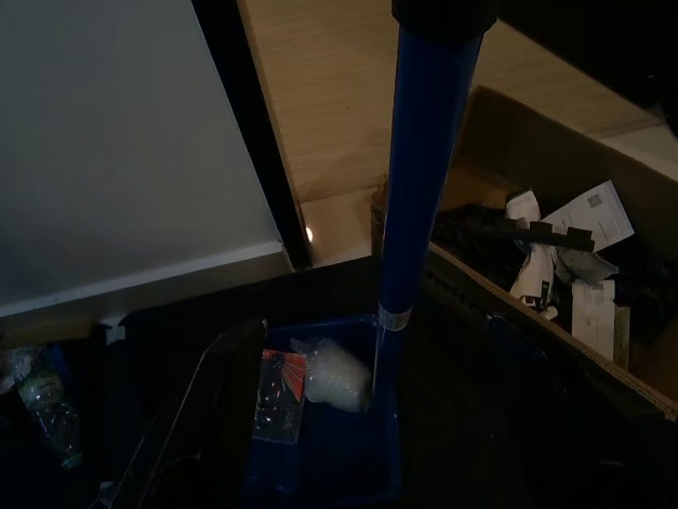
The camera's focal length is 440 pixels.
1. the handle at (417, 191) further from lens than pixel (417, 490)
Nope
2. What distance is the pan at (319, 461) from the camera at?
In this image, the depth of the pan at (319, 461) is roughly 0.586 m.
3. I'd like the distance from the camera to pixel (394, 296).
Pixel (394, 296) is at a depth of 0.210 m.
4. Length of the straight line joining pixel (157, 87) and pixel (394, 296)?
The distance from pixel (157, 87) to pixel (394, 296) is 0.308 m.
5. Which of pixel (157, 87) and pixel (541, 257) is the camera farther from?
Comparing pixel (157, 87) with pixel (541, 257), the object at greater depth is pixel (541, 257).
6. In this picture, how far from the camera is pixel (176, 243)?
The depth of pixel (176, 243) is 0.600 m.
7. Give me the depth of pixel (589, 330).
The z-distance from the camera to pixel (589, 330) is 0.574 m.
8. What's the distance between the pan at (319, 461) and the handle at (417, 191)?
The distance separating the pan at (319, 461) and the handle at (417, 191) is roughly 0.543 m.
